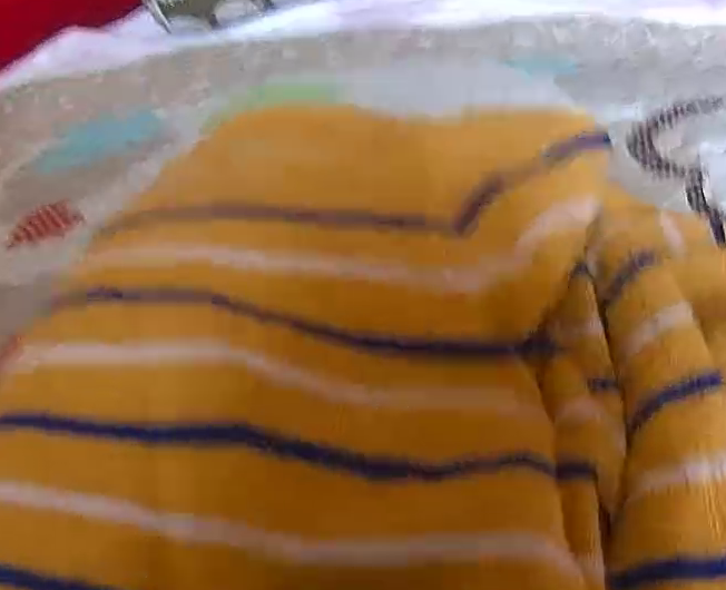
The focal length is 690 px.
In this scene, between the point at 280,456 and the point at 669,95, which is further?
the point at 669,95

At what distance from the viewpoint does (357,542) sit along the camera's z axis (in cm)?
12.3

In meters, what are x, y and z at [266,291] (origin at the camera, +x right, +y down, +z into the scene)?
(-0.024, -0.001, 0.169)

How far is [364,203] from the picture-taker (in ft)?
0.64

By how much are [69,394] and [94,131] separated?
34.2 cm

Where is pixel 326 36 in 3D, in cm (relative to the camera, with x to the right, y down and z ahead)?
(-2.2, -19.4, 48.5)

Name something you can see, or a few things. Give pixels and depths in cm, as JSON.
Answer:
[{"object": "folded yellow sweater", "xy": [302, 434], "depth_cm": 13.9}]

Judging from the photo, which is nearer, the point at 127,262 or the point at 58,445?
the point at 58,445

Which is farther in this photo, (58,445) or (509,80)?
(509,80)

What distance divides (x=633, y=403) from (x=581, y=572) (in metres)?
0.05

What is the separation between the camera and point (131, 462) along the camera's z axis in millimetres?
142

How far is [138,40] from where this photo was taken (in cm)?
57.0

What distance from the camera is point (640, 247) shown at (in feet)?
0.58

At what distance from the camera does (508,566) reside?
0.11 meters

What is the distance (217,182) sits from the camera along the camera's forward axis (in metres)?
0.22

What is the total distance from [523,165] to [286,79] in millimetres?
273

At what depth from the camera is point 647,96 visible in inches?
13.65
